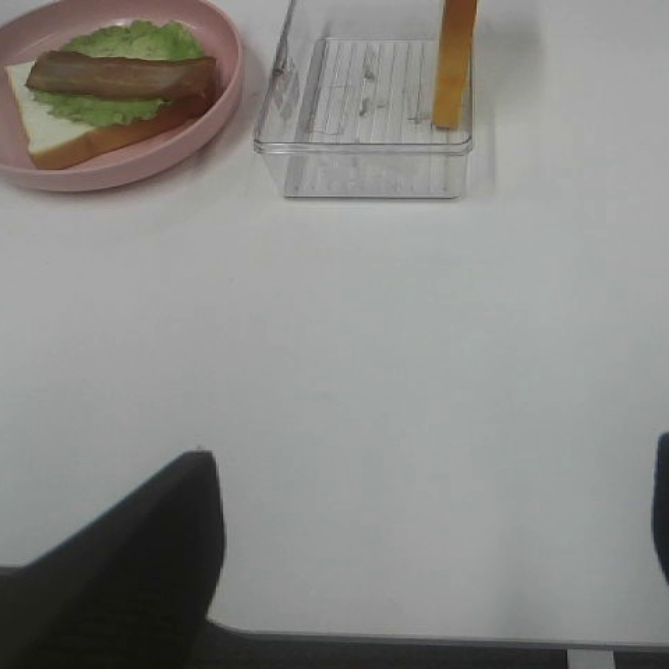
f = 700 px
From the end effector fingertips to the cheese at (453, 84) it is 0.374 meters.
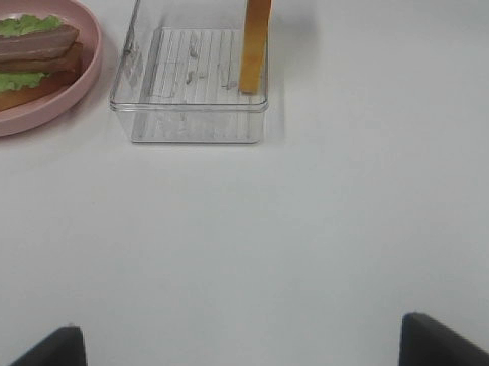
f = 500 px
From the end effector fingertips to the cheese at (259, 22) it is 0.361 meters.
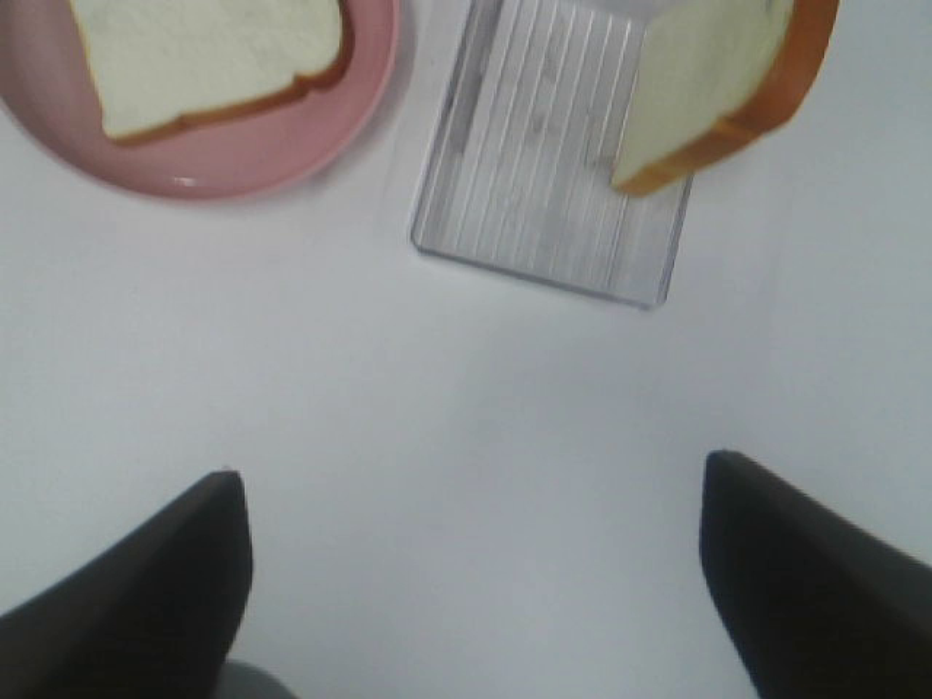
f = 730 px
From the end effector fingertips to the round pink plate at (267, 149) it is 0.313 meters.
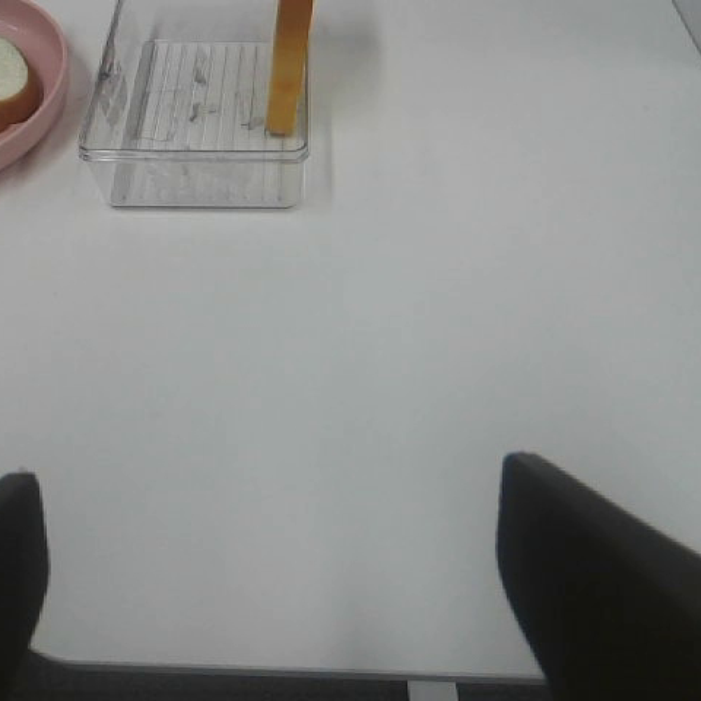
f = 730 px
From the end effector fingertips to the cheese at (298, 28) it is 0.360 meters.
